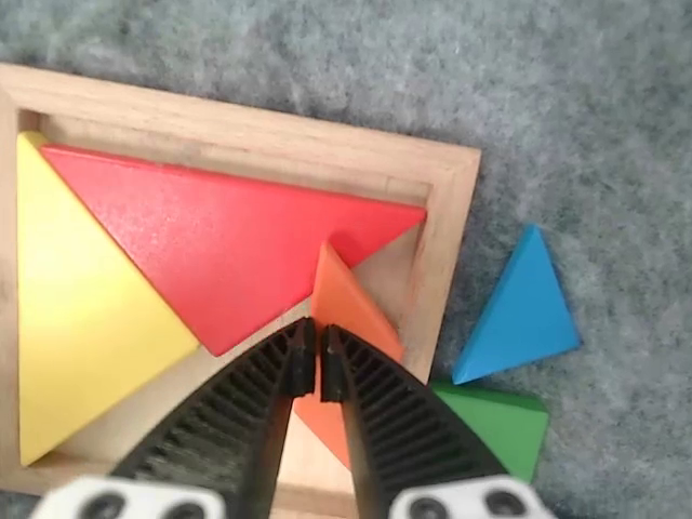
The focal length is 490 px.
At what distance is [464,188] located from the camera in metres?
0.12

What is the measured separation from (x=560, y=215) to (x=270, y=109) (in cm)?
8.2

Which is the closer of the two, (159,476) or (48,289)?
(159,476)

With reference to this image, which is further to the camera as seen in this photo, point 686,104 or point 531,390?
point 531,390

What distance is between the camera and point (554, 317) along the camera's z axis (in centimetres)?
13.1

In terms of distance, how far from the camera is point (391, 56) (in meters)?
0.12

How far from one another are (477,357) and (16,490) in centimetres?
14.8

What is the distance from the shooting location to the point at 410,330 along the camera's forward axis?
133mm

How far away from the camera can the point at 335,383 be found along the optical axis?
0.11m

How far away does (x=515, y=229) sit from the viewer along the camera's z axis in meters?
0.13

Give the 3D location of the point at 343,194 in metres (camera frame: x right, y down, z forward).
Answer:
(0.001, -0.015, 0.125)

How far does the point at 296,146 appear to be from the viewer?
0.12 m

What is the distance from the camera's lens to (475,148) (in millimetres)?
120

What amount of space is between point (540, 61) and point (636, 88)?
25 millimetres

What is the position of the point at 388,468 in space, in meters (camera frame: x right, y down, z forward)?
(0.008, 0.035, 0.081)

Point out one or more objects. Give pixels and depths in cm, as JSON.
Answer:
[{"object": "blue triangle", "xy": [519, 314], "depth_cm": 13.2}, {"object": "grey felt mat", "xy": [606, 130], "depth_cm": 12.5}, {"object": "big yellow triangle", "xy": [76, 304], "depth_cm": 13.6}, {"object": "big red triangle", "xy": [217, 249], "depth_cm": 12.8}, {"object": "square wooden tray", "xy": [449, 249], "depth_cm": 12.6}]

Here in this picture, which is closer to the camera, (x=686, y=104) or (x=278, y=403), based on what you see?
(x=278, y=403)

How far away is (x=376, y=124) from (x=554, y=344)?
0.248 ft
